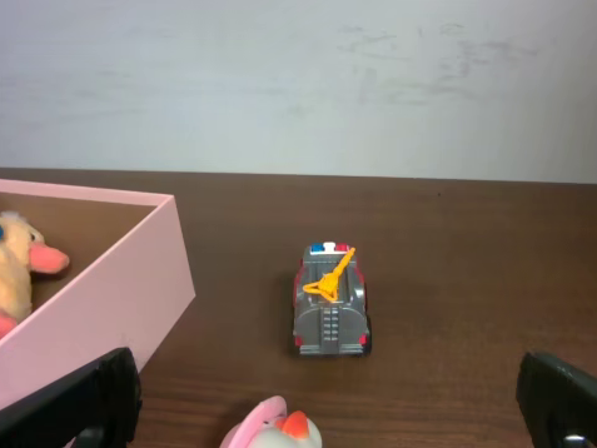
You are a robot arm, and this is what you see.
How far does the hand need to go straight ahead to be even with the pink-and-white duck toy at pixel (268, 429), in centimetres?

approximately 8.1 centimetres

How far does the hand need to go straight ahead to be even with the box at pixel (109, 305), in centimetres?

approximately 13.8 centimetres

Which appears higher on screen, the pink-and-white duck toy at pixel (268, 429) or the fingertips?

the fingertips

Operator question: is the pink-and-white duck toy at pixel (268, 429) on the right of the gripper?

no

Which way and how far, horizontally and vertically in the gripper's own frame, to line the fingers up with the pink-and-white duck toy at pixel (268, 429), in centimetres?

3.6 centimetres left / 12.3 centimetres down

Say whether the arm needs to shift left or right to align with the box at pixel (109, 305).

left

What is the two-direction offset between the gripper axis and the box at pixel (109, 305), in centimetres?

14.3 centimetres left / 8.4 centimetres down

